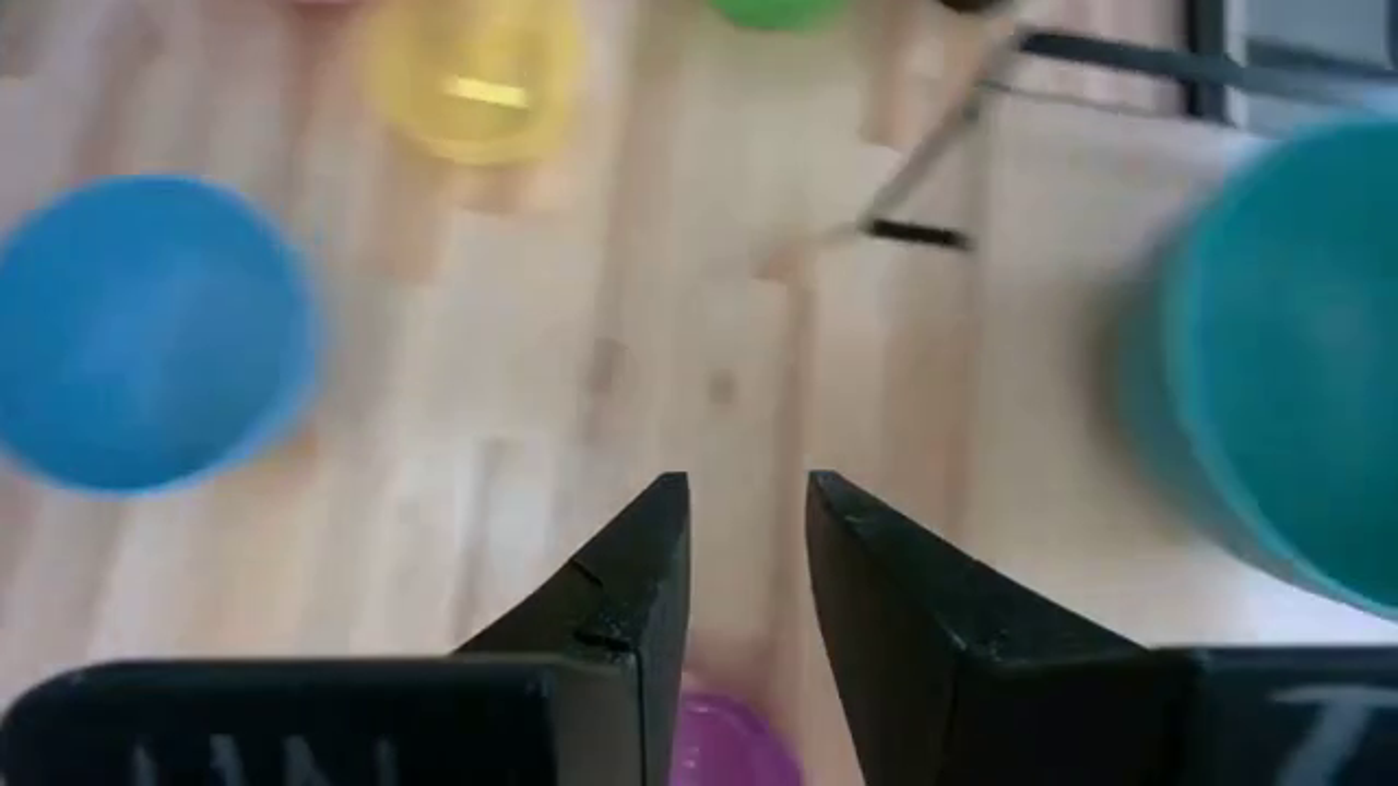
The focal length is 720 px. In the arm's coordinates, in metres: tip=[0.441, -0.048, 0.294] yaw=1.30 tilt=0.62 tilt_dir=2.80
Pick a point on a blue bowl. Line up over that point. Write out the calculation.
Blue bowl: pixel (158, 304)
Going straight down, the gripper lands at: (688, 567)
Error right in the image ≈ -0.283 m
Error up in the image ≈ 0.134 m
Image right, in the arm's axes = (cos(yaw), sin(yaw)) = (cos(1.30), sin(1.30)) = (0.267, 0.964)
Image up, in the arm's axes = (-sin(yaw), cos(yaw)) = (-0.964, 0.267)
Move = error right · image right + error up · image up = -0.283 · (0.267, 0.964) + 0.134 · (-0.964, 0.267) = (-0.205, -0.237) m
Goal = tip + move = (0.441, -0.048) + (-0.205, -0.237) = (0.236, -0.285) m
Distance to move = √((-0.205)² + (-0.237)²) = 0.313 m
Lined up to begin with (within 0.02 m)? 0.313 ≥ 0.02, so no
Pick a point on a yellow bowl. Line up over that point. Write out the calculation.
Yellow bowl: pixel (472, 84)
Going straight down, the gripper lands at: (688, 567)
Error right in the image ≈ -0.131 m
Error up in the image ≈ 0.282 m
Image right, in the arm's axes = (cos(yaw), sin(yaw)) = (cos(1.30), sin(1.30)) = (0.267, 0.964)
Image up, in the arm's axes = (-sin(yaw), cos(yaw)) = (-0.964, 0.267)
Move = error right · image right + error up · image up = -0.131 · (0.267, 0.964) + 0.282 · (-0.964, 0.267) = (-0.307, -0.051) m
Goal = tip + move = (0.441, -0.048) + (-0.307, -0.051) = (0.134, -0.099) m
Distance to move = √((-0.307)² + (-0.051)²) = 0.311 m
Lined up to begin with (within 0.02 m)? 0.311 ≥ 0.02, so no
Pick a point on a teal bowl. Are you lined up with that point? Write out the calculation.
Teal bowl: pixel (1259, 324)
Going straight down, the gripper lands at: (688, 567)
Error right in the image ≈ 0.211 m
Error up in the image ≈ 0.086 m
Image right, in the arm's axes = (cos(yaw), sin(yaw)) = (cos(1.30), sin(1.30)) = (0.267, 0.964)
Image up, in the arm's axes = (-sin(yaw), cos(yaw)) = (-0.964, 0.267)
Move = error right · image right + error up · image up = 0.211 · (0.267, 0.964) + 0.086 · (-0.964, 0.267) = (-0.027, 0.226) m
Goal = tip + move = (0.441, -0.048) + (-0.027, 0.226) = (0.414, 0.178) m
Distance to move = √((-0.027)² + 0.226²) = 0.228 m
Lined up (within 0.02 m)? 0.228 ≥ 0.02, so no
